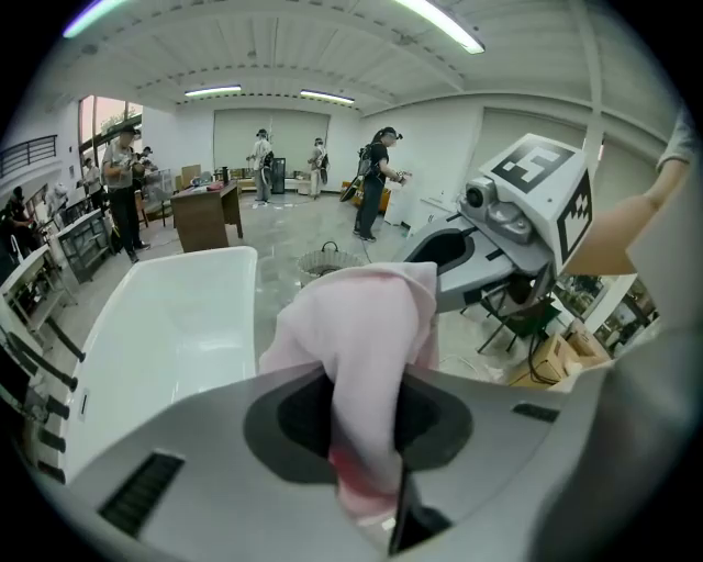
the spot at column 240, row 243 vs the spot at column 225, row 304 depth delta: 3.7 feet.
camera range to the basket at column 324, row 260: 4.2 feet.
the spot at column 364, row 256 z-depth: 6.9 feet.
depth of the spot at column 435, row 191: 8.8 feet.
